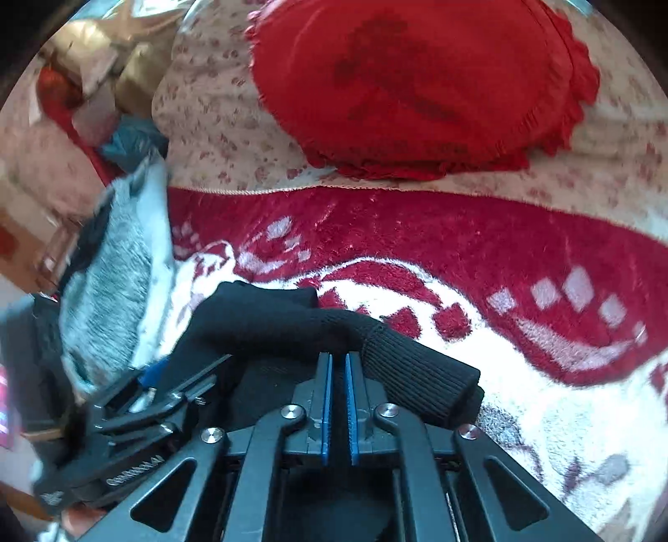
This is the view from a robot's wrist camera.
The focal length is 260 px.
**Question:** In this picture, how far from the camera is the spot at pixel x=336, y=86? (in meters) Number only.
**Answer:** 0.206

**Question:** In this picture, how far from the camera is the spot at pixel x=397, y=454? (in meters) Number only.
**Answer:** 0.063

**Question:** In this picture, how far from the camera is the spot at pixel x=445, y=139? (in meters) Number only.
**Answer:** 0.212

**Question:** In this picture, how far from the camera is the spot at pixel x=406, y=173? (in meters) Number only.
**Answer:** 0.261

